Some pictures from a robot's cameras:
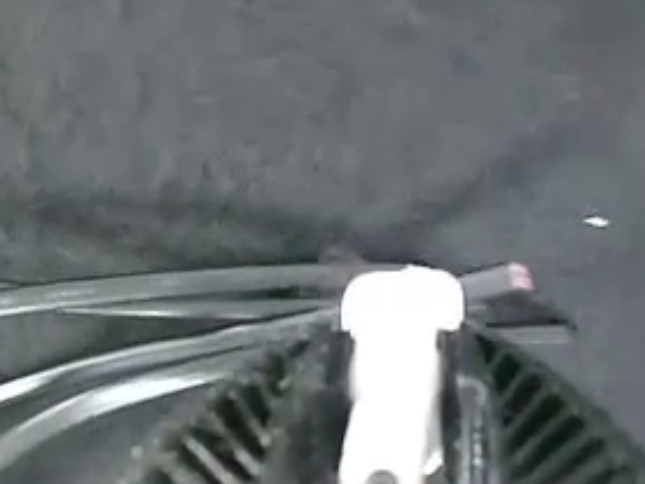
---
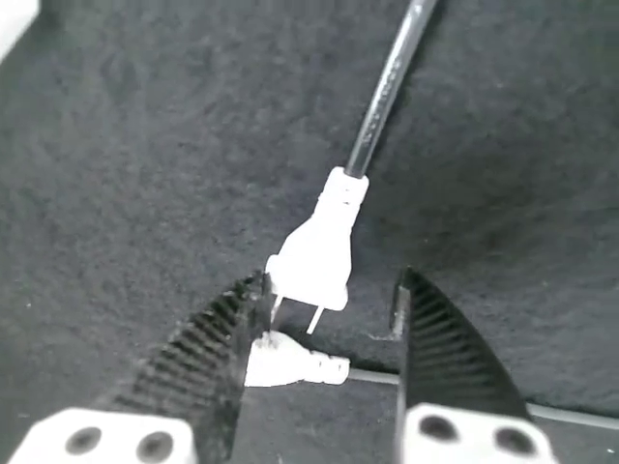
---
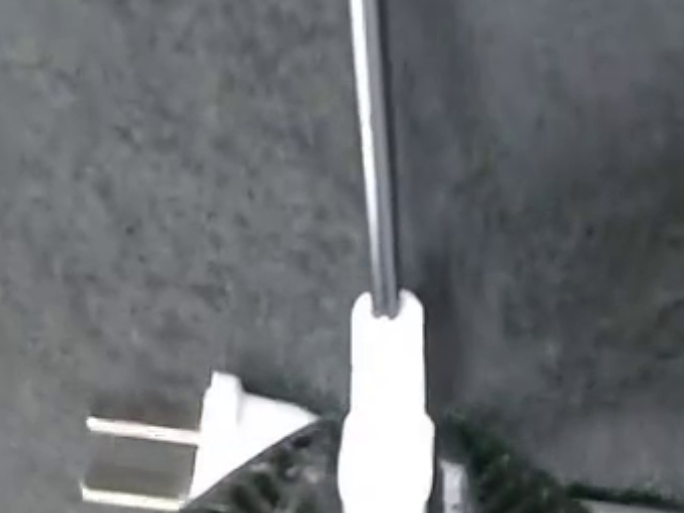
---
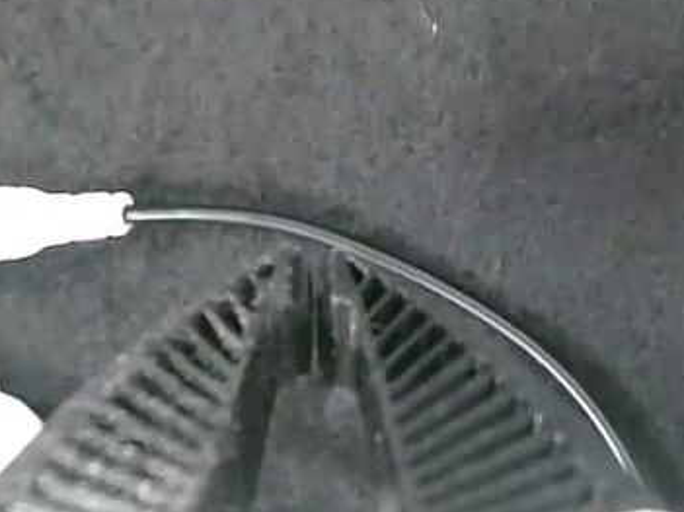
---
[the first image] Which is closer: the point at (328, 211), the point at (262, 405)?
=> point at (262, 405)
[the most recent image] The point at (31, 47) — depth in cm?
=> 17
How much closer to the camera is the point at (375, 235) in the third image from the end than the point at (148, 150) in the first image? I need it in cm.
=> 8
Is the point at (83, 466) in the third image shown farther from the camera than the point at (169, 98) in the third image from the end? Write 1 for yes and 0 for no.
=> 1
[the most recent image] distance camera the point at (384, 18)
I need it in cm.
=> 16
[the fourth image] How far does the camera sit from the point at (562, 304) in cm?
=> 16
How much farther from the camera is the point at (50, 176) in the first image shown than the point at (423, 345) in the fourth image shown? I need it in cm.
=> 10
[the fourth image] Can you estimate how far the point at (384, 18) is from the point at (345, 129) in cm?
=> 2
